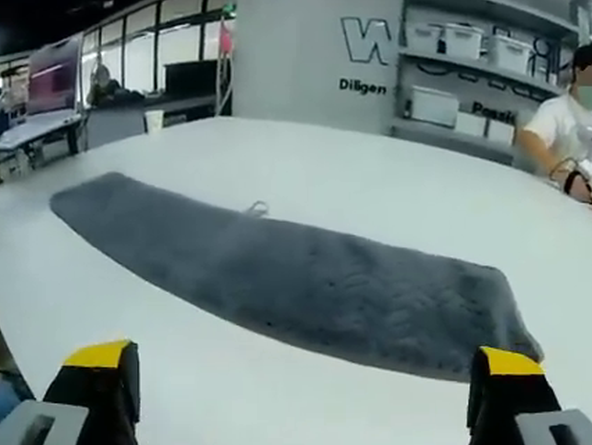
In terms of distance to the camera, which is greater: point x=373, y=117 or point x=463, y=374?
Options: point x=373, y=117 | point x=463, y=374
point x=373, y=117
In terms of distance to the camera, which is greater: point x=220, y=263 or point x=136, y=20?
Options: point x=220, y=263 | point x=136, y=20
point x=136, y=20
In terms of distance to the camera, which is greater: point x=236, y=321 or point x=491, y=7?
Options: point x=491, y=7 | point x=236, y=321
point x=491, y=7
